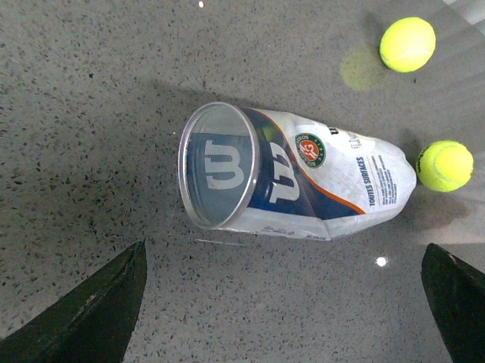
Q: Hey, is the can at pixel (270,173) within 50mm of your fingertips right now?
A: No.
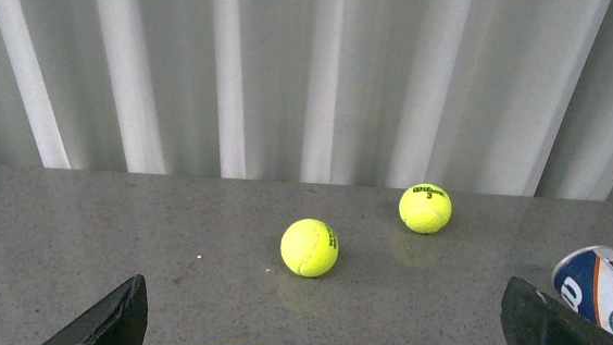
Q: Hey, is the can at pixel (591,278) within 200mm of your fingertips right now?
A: No.
